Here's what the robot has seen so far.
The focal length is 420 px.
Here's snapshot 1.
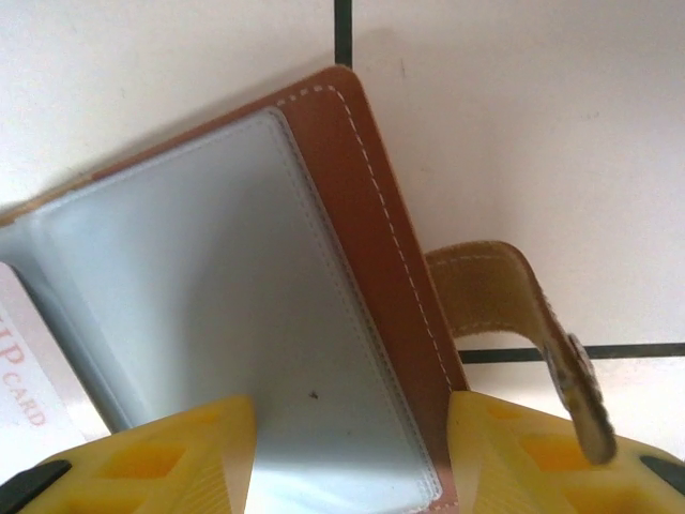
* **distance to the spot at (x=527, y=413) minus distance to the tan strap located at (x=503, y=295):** -2.4 centimeters.
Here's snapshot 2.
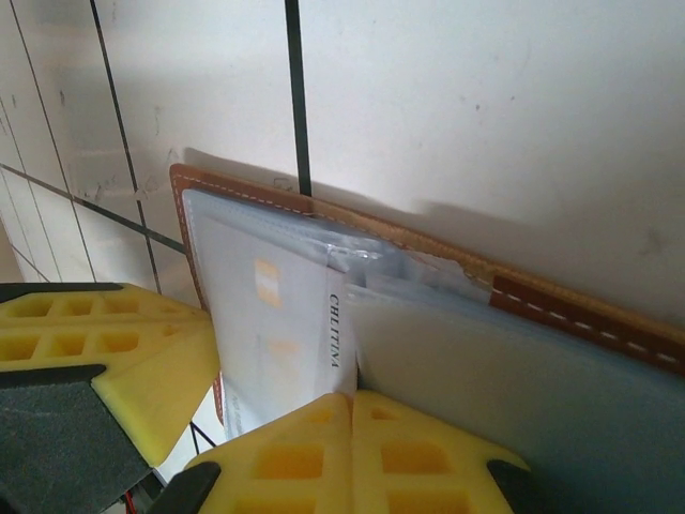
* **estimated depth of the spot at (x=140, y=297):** 13.7 centimeters.
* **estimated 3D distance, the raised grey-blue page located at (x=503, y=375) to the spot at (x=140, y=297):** 11.5 centimeters.
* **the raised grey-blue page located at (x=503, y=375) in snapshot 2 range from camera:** 6.9 centimeters.
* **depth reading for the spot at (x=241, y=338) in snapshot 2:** 12.2 centimeters.
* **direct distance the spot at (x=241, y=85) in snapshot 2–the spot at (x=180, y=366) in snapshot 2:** 7.8 centimeters.
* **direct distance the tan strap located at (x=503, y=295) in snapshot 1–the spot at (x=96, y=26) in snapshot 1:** 10.9 centimeters.
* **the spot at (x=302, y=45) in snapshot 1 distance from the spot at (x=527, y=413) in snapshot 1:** 8.8 centimeters.
